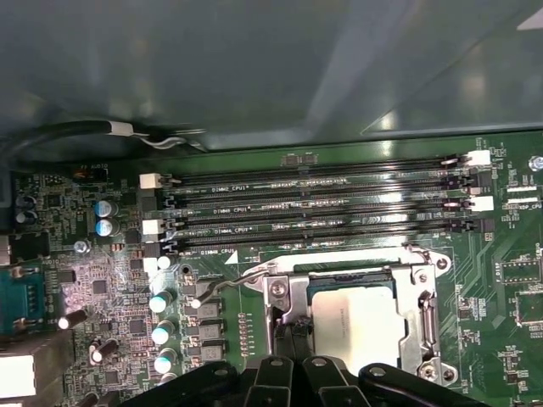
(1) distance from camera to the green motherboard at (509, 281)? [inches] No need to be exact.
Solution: 7
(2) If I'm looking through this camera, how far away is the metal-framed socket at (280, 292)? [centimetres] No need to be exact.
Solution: 16
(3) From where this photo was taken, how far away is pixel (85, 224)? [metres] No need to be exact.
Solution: 0.17
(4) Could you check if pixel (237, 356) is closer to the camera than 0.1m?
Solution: No.
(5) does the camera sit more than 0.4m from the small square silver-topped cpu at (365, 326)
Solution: No.
